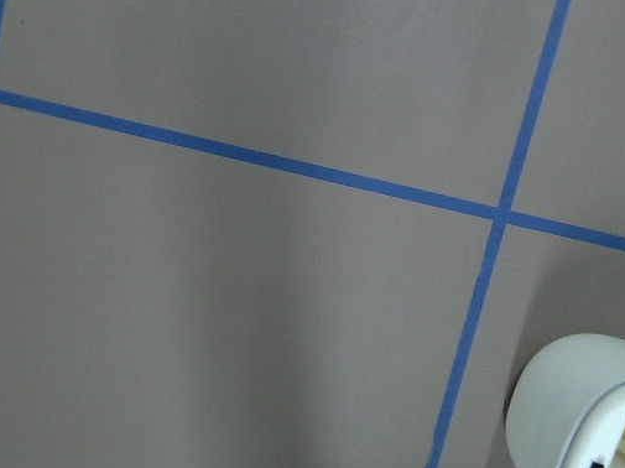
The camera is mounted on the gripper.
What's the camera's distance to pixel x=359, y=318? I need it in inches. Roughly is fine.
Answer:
The camera is 17 in from pixel x=359, y=318.
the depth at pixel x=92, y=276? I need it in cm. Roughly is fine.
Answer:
About 44 cm.
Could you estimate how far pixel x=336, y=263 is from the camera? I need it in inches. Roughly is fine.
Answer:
That's 17 in.
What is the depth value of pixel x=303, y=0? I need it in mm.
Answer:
Roughly 419 mm from the viewpoint.
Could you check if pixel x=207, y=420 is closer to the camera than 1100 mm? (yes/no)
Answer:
yes
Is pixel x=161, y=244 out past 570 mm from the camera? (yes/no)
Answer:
no
